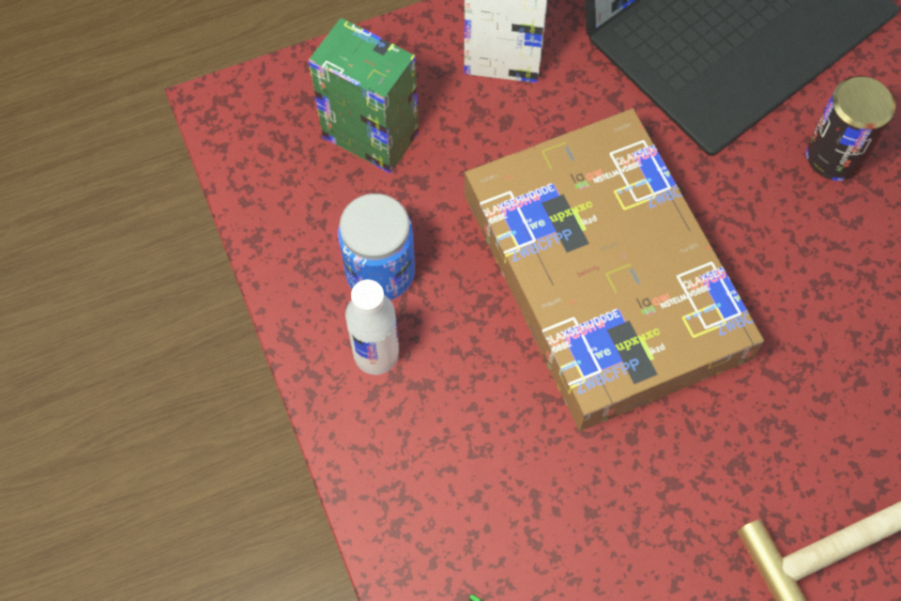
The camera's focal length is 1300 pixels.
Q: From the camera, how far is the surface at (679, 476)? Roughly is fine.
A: 1.3m
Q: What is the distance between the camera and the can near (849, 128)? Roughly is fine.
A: 1.4m
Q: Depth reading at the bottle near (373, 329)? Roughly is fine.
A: 1.3m
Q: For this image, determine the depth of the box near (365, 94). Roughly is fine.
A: 1.4m
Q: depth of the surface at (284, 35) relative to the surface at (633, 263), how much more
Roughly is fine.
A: 1.3m
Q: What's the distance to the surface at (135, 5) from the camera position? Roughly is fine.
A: 2.7m
